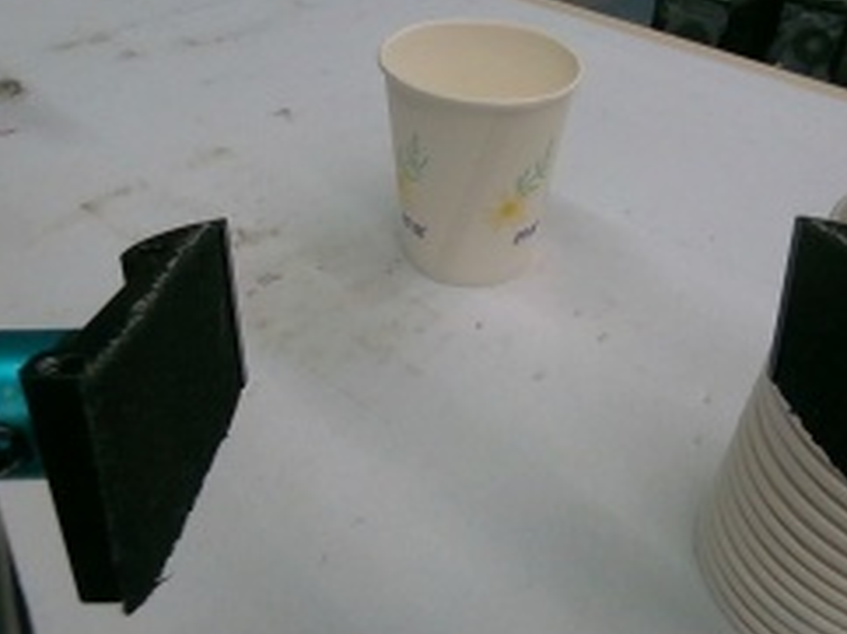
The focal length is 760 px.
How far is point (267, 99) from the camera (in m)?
0.41
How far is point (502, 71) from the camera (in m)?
0.29
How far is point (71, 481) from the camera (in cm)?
7.3
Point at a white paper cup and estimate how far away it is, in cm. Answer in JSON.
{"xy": [481, 75], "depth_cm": 29.4}
